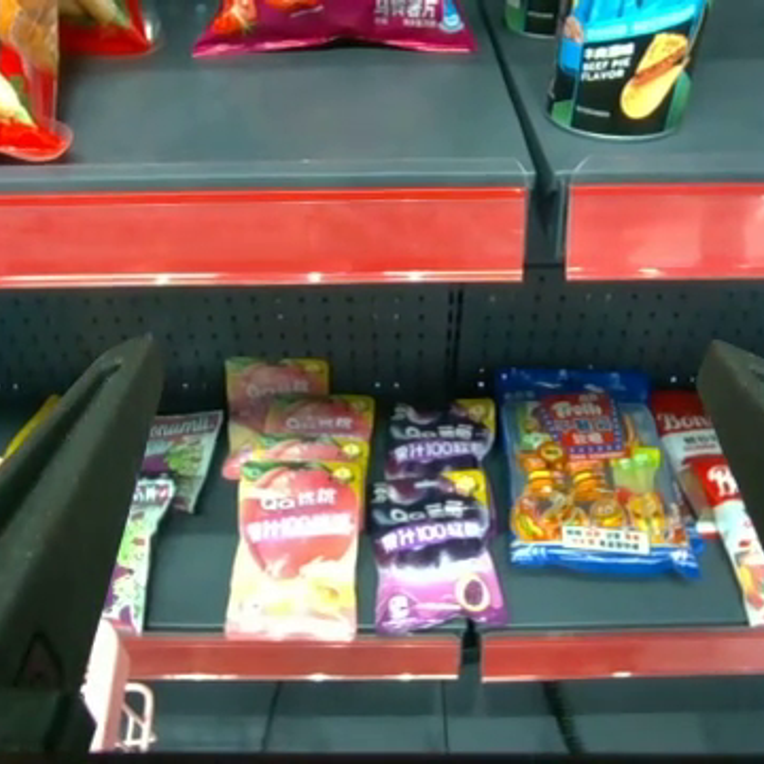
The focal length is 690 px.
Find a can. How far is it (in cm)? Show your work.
Location: (627, 39)
Endpoints: (558, 50), (690, 76)
Span in pixels = √((690 - 558)² + (76 - 50)²) = 135 px
Actual span ≈ 5.9 cm
Depth = focal length × actual span / span in pixels = 690 × 5.9 / 135 = 30.2 cm
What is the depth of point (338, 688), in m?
0.956
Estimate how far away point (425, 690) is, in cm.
95.0
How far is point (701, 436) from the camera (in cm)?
70.3
